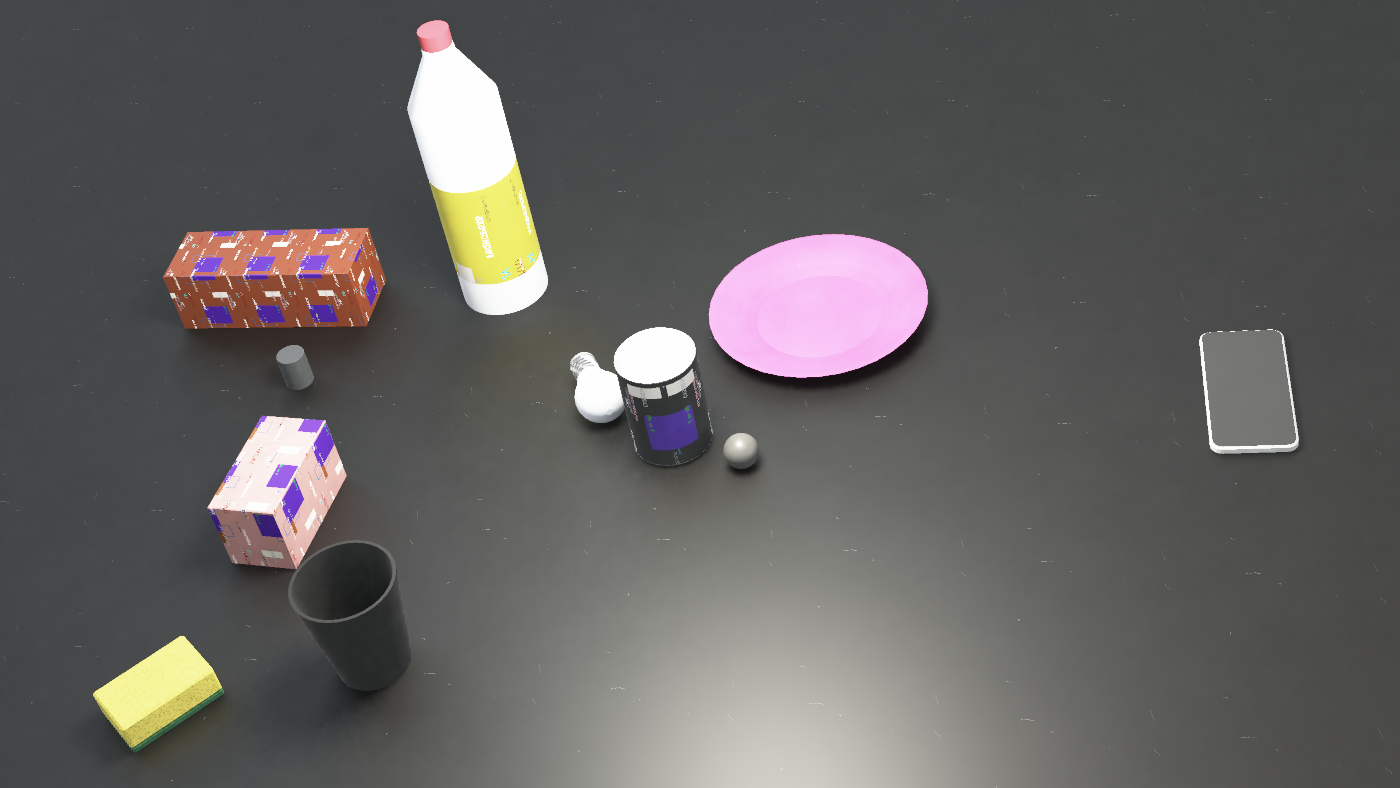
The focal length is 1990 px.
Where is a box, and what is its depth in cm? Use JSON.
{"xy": [276, 278], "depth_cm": 200.9}
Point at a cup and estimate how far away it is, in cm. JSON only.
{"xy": [345, 592], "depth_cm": 168.4}
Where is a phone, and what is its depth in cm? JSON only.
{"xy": [1248, 392], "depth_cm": 175.8}
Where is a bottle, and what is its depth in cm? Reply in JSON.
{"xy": [474, 178], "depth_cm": 190.3}
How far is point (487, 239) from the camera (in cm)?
195.2
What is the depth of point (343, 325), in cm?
203.9
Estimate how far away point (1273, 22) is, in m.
2.183
